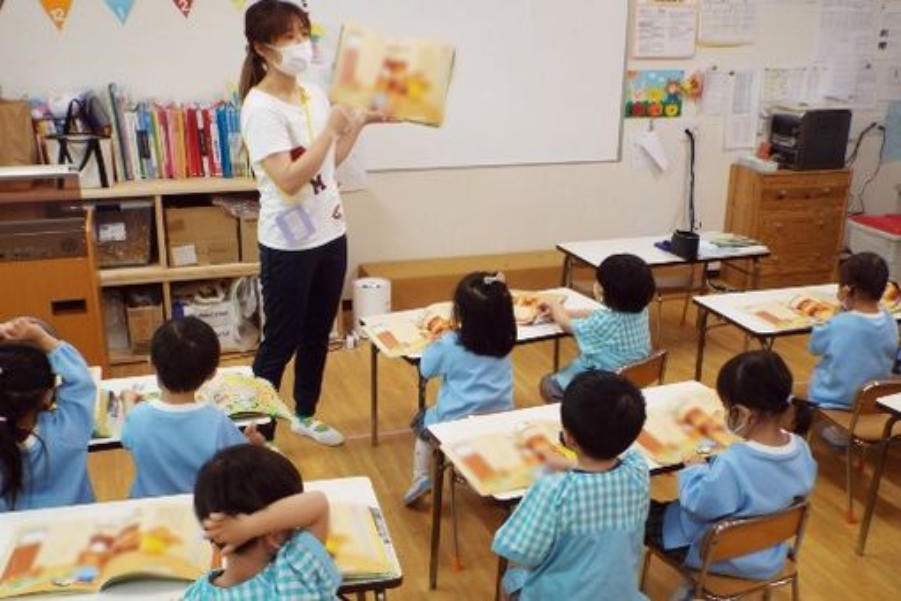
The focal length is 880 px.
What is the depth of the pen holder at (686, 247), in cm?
441.0
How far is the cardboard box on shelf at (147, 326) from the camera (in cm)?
457.8
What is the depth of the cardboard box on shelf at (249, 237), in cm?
461.3
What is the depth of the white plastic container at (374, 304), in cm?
493.8
